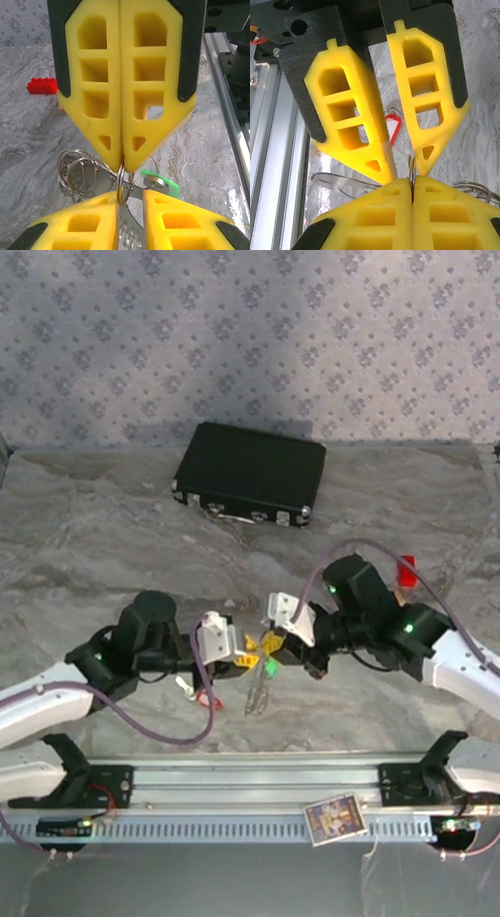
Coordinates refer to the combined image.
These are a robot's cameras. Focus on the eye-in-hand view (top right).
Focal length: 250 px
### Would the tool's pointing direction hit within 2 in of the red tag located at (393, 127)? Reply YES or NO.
NO

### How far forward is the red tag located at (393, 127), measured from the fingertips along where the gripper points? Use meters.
0.183 m

